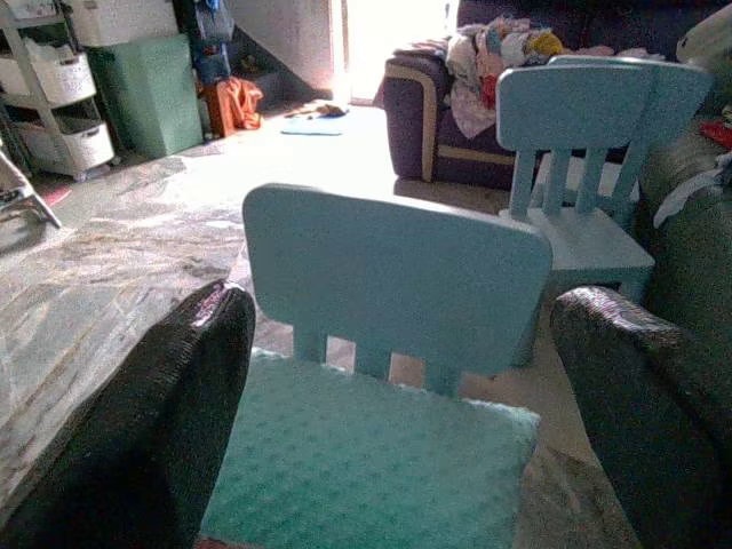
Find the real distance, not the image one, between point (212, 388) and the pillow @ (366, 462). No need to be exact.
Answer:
About 43 cm.
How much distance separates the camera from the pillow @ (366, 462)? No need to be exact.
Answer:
About 47 cm.
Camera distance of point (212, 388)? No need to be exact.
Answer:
About 8 cm.
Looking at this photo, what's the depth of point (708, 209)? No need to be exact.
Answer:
About 102 cm.
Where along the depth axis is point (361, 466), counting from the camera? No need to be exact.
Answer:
About 47 cm.
